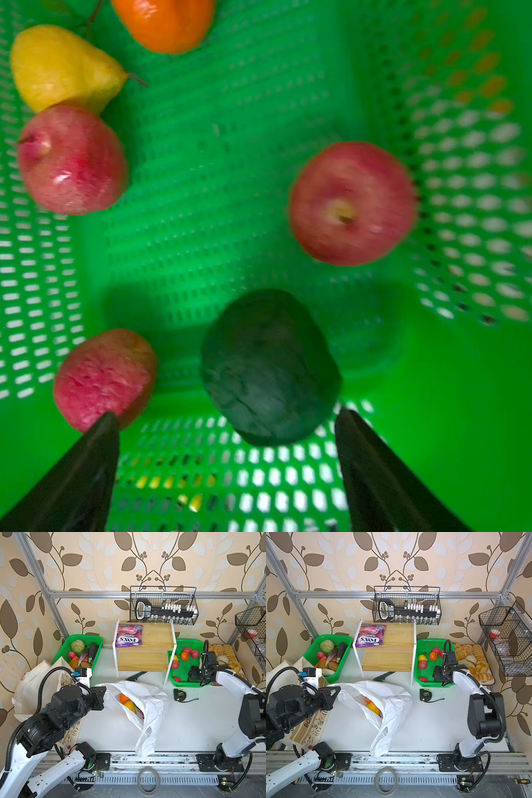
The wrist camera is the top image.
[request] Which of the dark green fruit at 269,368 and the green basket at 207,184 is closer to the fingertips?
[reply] dark green fruit
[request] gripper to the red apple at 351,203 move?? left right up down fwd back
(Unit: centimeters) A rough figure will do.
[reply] right by 5; up by 5; forward by 6
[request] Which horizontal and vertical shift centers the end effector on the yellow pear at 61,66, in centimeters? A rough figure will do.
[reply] left by 10; up by 10
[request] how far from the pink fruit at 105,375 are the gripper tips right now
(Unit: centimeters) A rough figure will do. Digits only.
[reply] 9
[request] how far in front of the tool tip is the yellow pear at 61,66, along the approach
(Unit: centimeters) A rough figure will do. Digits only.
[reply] 14
